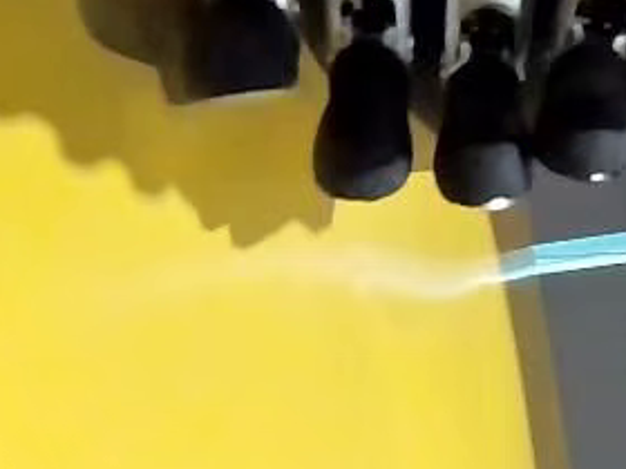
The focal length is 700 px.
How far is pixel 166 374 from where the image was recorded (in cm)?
9.3

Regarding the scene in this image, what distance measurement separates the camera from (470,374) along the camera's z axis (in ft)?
0.677

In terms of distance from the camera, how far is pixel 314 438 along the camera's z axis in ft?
0.397

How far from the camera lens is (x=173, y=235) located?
9.5cm

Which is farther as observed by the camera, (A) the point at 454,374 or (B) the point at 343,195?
(A) the point at 454,374

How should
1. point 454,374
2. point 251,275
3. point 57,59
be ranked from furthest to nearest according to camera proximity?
point 454,374 > point 251,275 > point 57,59

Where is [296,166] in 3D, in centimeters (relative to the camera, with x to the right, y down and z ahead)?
(-0.3, -1.2, 12.6)

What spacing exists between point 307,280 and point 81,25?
5.8 centimetres

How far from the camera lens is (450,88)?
0.103 metres

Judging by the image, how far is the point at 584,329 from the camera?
0.704m

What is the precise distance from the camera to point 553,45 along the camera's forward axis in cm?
9.9

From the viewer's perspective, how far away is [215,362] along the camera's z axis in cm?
10.1

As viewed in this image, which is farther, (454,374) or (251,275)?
(454,374)

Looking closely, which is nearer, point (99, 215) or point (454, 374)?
point (99, 215)

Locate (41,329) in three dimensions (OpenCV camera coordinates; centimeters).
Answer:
(-2.8, 1.0, 8.0)

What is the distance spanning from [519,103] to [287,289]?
49 mm

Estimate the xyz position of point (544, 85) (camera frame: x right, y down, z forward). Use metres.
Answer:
(0.034, -0.022, 0.098)

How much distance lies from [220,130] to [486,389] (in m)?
0.148

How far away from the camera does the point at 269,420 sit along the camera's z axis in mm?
110

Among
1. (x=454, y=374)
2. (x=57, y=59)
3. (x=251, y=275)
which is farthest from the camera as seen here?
(x=454, y=374)

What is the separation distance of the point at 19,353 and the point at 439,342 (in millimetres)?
126
